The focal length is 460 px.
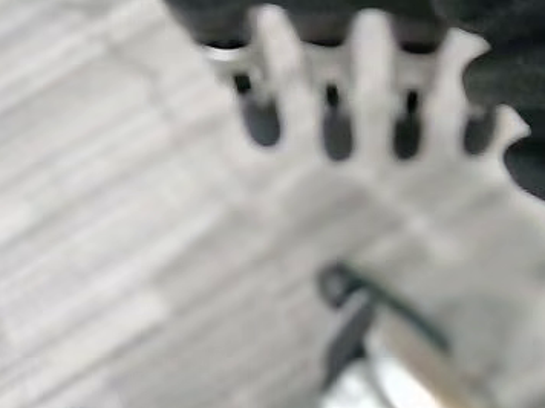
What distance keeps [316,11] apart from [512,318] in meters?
0.544

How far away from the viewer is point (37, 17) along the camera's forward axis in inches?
25.65

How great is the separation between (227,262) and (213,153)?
0.448 feet

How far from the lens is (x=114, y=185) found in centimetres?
62.5

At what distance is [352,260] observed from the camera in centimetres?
56.9

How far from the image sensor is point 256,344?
0.579 metres

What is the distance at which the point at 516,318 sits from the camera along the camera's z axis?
20.75 inches

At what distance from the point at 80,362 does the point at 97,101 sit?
0.325m

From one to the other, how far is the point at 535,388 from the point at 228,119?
1.668ft

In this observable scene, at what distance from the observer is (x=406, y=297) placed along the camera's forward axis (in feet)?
1.817

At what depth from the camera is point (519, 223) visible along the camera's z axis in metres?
0.538

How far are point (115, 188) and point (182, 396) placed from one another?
27.3cm

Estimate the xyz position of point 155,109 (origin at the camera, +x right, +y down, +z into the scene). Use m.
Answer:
(-0.140, -0.115, 0.623)

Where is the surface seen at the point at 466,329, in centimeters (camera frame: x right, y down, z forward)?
(24.0, 15.6, 53.6)

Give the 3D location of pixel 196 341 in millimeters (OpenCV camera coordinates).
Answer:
(-93, 173, 591)

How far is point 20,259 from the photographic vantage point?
2.081ft

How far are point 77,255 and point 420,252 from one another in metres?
0.428

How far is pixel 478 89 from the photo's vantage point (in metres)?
0.080
